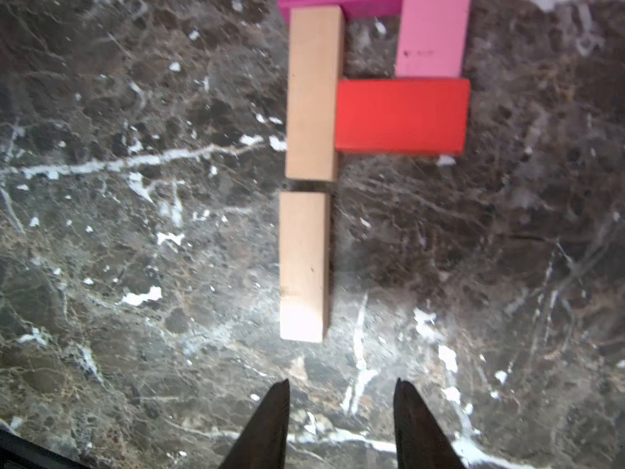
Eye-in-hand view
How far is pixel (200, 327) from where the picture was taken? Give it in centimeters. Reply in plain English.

Pixel (200, 327) appears at a camera distance of 18.7 cm.

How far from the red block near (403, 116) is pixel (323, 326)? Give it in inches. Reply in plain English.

The vector from pixel (323, 326) to the red block near (403, 116) has a length of 4.2 in.

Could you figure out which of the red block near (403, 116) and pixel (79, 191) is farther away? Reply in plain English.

Comparing the red block near (403, 116) with pixel (79, 191), the object at greater depth is pixel (79, 191).

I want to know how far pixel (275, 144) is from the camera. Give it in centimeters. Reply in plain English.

In camera coordinates, pixel (275, 144) has a depth of 16.1 cm.

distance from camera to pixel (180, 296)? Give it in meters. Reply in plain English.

The camera is separated from pixel (180, 296) by 0.188 m.

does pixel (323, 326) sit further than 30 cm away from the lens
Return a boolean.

False

